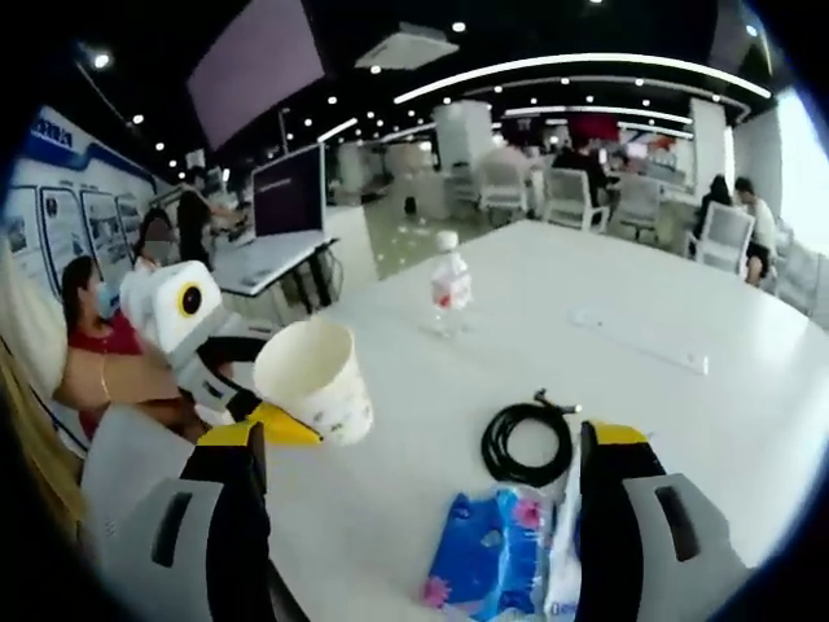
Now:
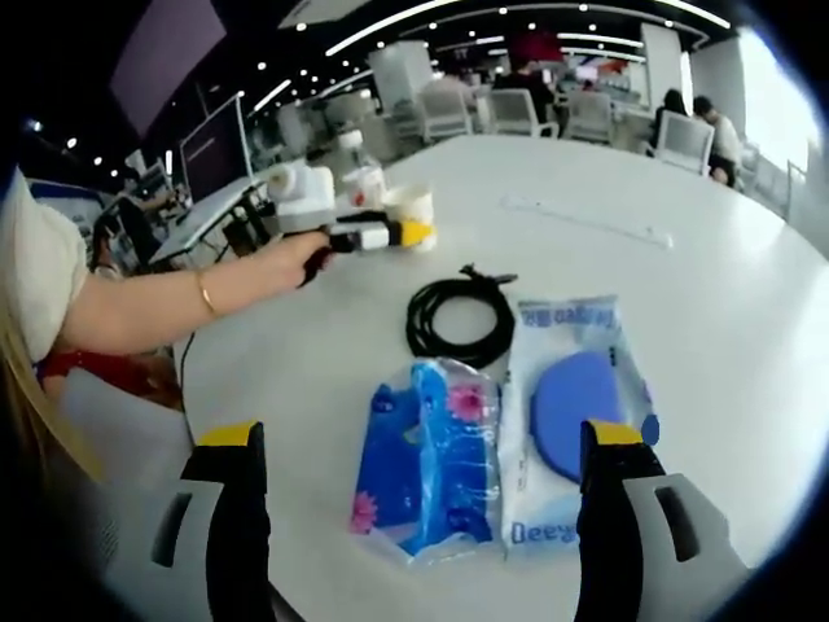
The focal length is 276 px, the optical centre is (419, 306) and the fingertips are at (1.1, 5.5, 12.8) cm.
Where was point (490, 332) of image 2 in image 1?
[553, 457]
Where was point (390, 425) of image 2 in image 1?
[467, 529]
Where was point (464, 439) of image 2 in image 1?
[523, 542]
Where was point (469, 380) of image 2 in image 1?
[535, 498]
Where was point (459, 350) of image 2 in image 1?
[527, 471]
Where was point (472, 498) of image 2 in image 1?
[523, 584]
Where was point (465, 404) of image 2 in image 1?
[527, 515]
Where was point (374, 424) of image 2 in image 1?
[452, 526]
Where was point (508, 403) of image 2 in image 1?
[562, 518]
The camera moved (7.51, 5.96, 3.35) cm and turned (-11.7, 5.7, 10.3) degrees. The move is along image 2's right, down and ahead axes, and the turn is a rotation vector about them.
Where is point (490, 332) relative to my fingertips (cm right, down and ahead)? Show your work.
Match in image 1: (553, 457)
Lens distortion: too large to triangulate
Depth ≈ 24.1 cm
Right of the camera ≈ 6.3 cm
Down from the camera ≈ 2.4 cm
From the fingertips = (right, down, depth) - fingertips = (6.3, 2.4, 24.1) - (1.1, 5.5, 12.8) = (5.2, -3.1, 11.3) cm
Between the fingers? no
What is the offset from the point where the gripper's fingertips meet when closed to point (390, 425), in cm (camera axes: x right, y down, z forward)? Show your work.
Match in image 1: (467, 529)
Lens distortion: too large to triangulate
Depth ≈ 18.6 cm
Right of the camera ≈ -2.1 cm
Down from the camera ≈ 8.7 cm
From the fingertips = (right, down, depth) - fingertips = (-2.1, 8.7, 18.6) - (1.1, 5.5, 12.8) = (-3.2, 3.2, 5.8) cm
Between the fingers? no
